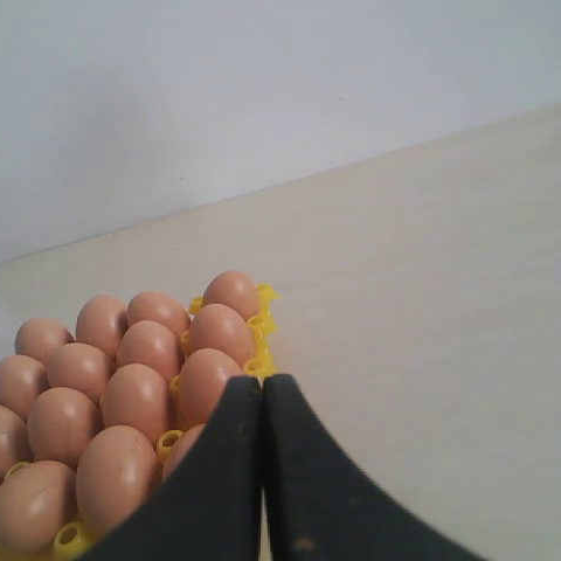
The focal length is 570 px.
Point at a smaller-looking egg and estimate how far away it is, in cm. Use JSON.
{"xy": [206, 373], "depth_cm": 32.8}
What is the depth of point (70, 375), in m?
0.378
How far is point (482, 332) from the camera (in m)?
0.393
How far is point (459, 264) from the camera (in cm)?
46.3
